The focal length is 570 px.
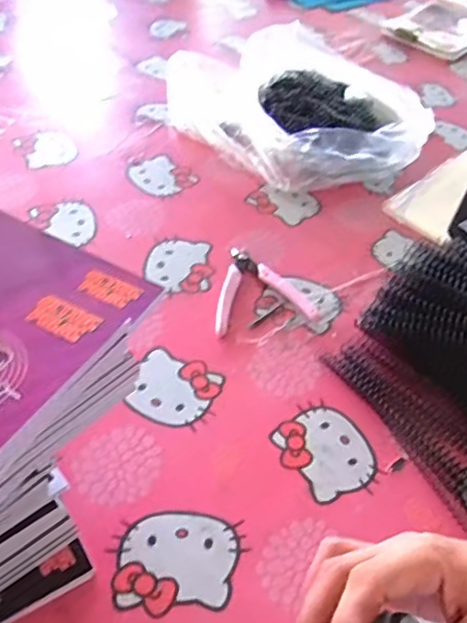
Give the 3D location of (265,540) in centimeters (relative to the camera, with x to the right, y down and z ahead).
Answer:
(2.4, 16.8, 41.6)

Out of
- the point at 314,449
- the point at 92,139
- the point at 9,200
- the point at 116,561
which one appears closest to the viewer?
the point at 116,561

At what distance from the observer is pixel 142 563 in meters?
0.397

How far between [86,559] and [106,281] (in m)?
0.191

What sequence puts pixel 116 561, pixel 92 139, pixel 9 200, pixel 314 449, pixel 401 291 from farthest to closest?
1. pixel 92 139
2. pixel 9 200
3. pixel 401 291
4. pixel 314 449
5. pixel 116 561

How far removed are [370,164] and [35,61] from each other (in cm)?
54.4

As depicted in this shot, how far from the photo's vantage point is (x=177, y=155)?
0.740m

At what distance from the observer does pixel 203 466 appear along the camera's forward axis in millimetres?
452

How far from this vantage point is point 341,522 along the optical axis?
16.77 inches

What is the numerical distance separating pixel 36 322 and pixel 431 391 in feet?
1.146

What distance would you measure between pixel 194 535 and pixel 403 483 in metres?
0.171

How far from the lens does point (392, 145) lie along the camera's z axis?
0.723 meters

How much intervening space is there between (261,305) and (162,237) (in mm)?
142

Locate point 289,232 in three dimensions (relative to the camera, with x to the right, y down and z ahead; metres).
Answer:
(0.064, -0.090, 0.657)

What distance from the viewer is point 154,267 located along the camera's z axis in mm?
598

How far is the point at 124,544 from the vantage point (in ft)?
1.331

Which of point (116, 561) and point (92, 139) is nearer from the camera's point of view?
point (116, 561)

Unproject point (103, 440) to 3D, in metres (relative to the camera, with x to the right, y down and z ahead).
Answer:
(-0.104, 0.104, 0.460)

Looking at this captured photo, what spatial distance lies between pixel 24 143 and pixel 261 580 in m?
0.597

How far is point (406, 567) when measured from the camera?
257 millimetres

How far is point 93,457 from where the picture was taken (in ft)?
1.475

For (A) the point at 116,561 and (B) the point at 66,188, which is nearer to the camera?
(A) the point at 116,561
